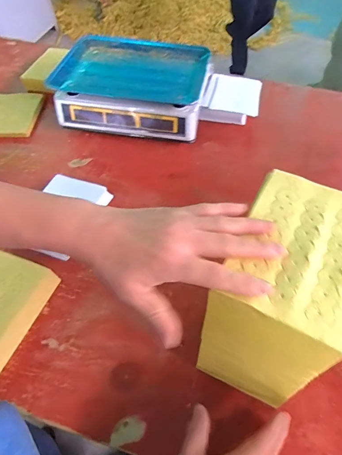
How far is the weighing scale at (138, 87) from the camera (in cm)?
78.3
